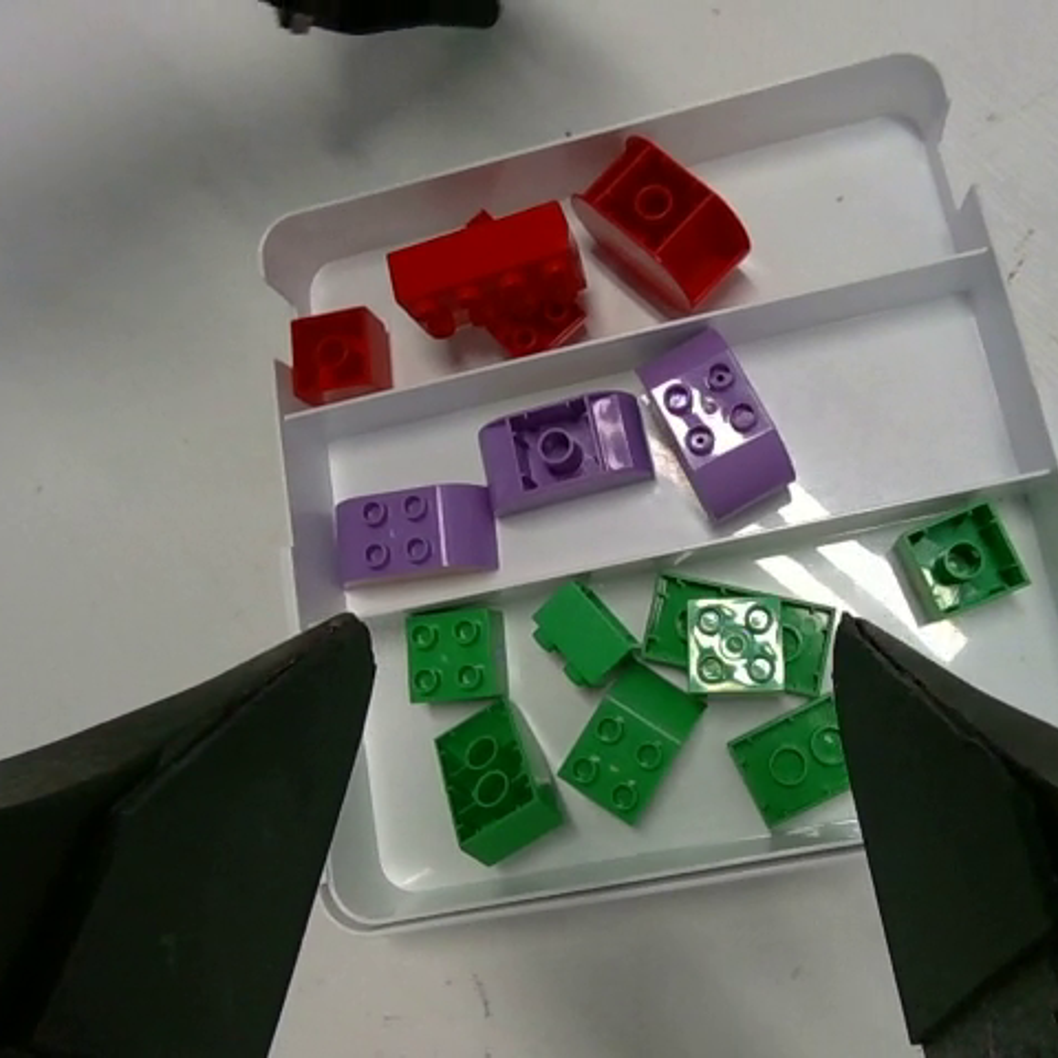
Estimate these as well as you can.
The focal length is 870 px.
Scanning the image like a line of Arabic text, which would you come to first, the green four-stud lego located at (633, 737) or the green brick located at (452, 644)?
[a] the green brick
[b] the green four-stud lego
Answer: [b]
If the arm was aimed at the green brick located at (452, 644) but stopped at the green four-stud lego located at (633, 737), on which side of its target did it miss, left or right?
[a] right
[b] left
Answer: [a]
